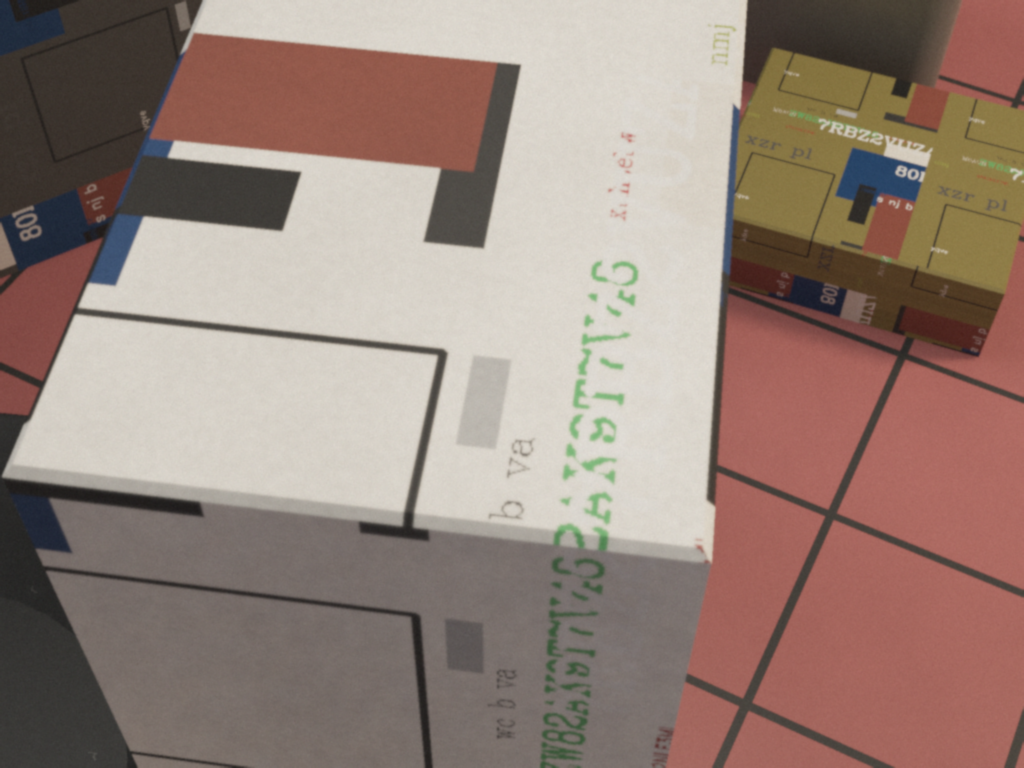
<question>What's the z-distance of the point at (682, 130) from the camera? A rough figure will do.</question>
<answer>5 in</answer>
<question>How far from the camera would you say the box located at (877, 200) is? A rough figure will do.</question>
<answer>16 in</answer>
<question>I'd like the distance from the camera to the point at (866, 44). A rough figure will do.</question>
<answer>17 in</answer>
<question>From where this photo was taken, how far away is the point at (892, 301)? A rough figure will do.</question>
<answer>15 in</answer>
